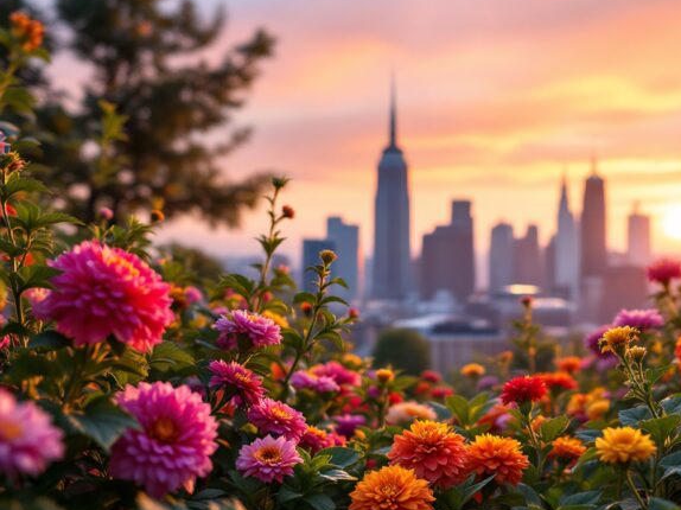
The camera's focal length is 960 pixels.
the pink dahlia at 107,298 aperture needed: 10.2 cm
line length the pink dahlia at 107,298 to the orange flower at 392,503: 35.2 cm
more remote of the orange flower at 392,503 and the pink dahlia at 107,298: The orange flower
